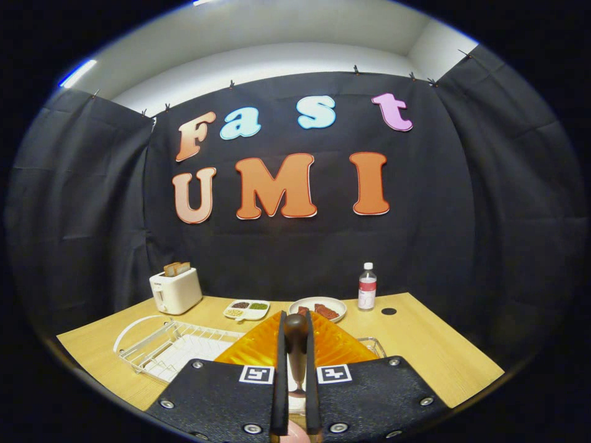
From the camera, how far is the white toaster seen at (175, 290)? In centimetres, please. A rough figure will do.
54
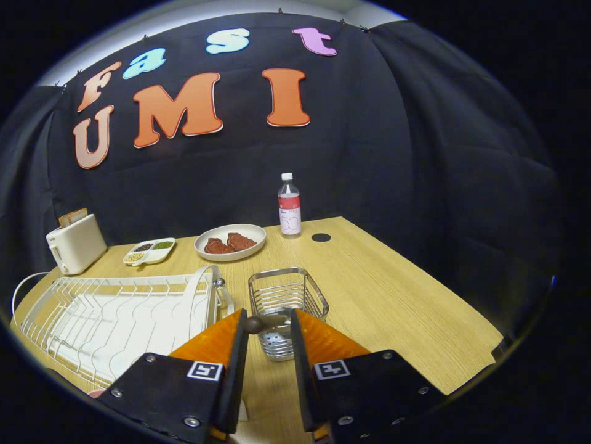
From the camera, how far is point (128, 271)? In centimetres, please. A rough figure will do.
36
